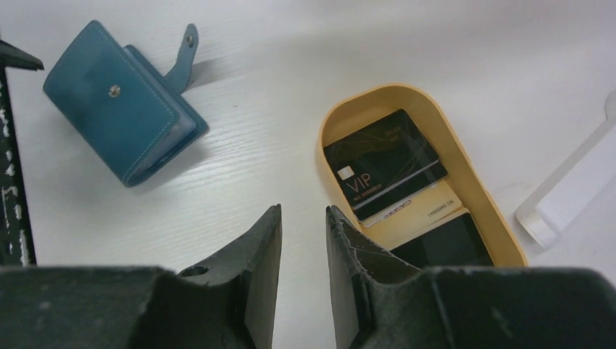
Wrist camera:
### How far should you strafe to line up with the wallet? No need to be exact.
Left by 13 cm.

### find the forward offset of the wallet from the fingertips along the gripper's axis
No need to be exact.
10 cm.

